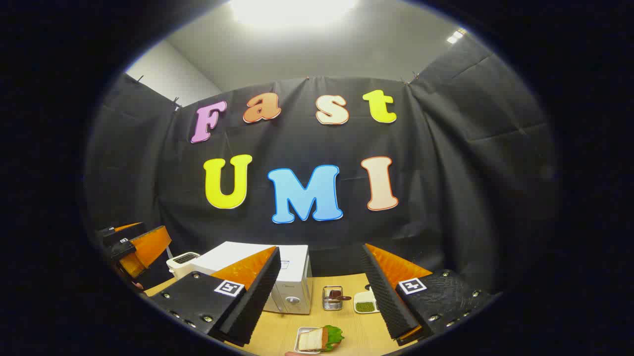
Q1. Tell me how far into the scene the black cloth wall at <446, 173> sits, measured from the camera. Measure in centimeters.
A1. 62.4 centimeters.

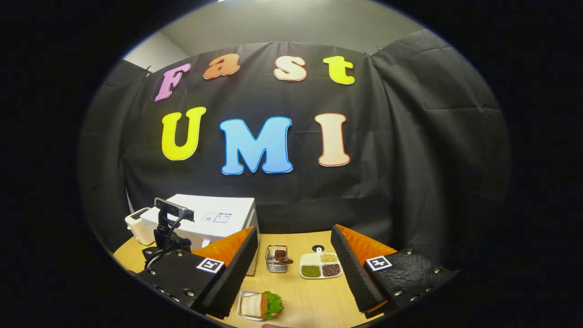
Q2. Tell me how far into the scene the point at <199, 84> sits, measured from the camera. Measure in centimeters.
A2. 57.0 centimeters.

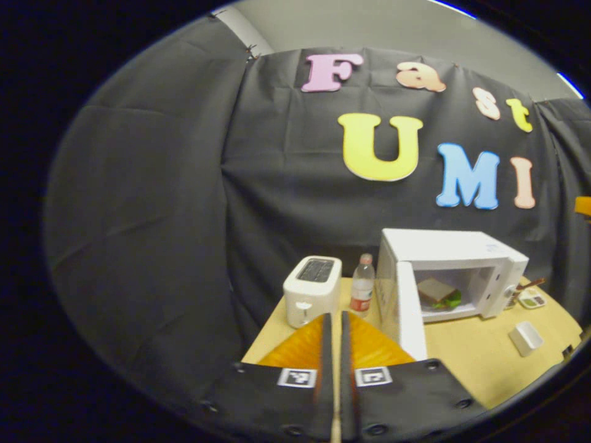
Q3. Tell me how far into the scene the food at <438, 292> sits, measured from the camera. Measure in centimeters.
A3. 47.7 centimeters.

